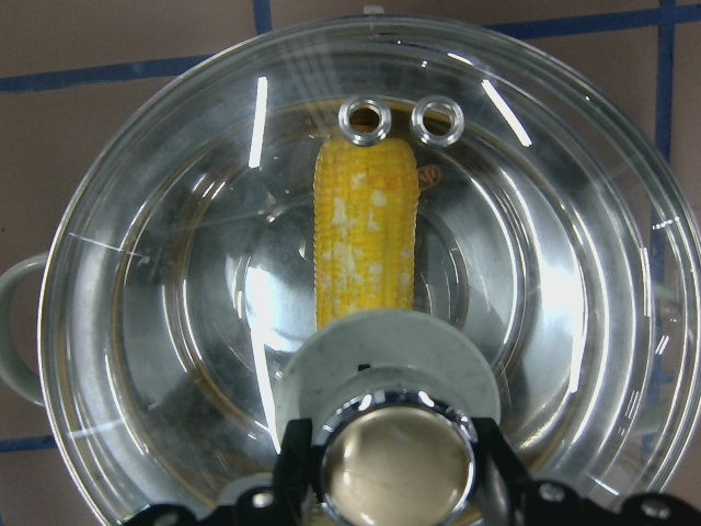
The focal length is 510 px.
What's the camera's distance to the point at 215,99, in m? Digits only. 0.188
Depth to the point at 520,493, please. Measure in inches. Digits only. 4.4
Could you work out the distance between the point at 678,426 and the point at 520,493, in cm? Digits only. 11.4
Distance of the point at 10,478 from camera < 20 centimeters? No.
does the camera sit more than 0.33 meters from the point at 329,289 No.
